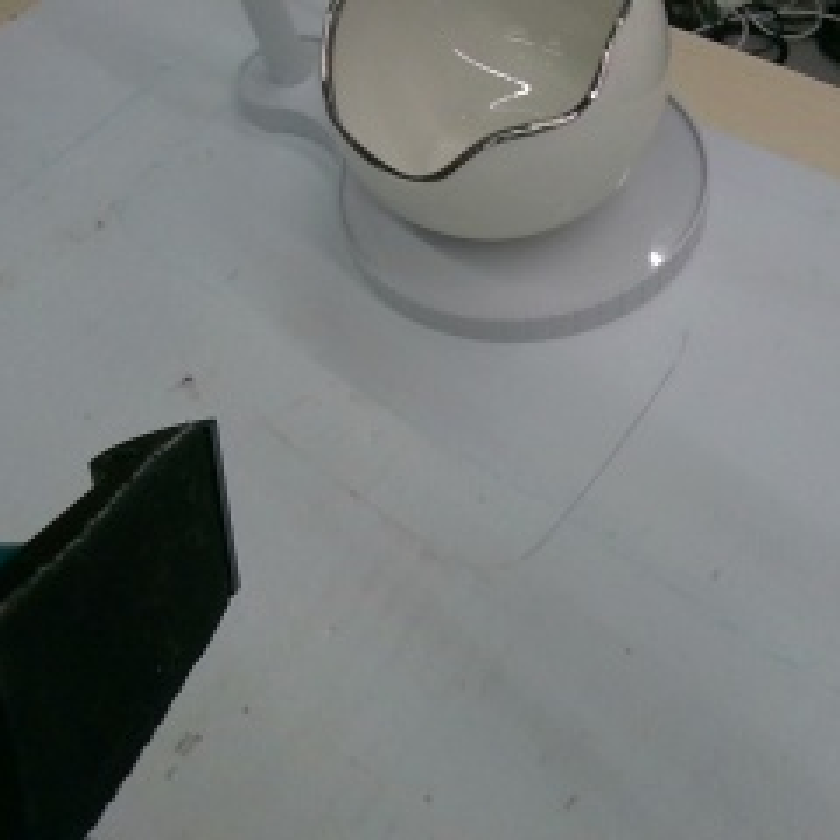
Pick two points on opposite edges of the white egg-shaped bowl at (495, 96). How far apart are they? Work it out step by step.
Physical size ≈ 12.2 cm
Edges: (334, 120), (656, 120)
Apparent size = 656 - 334 = 322 px
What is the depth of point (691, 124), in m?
0.349
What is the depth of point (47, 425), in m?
0.320
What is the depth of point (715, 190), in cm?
34.7
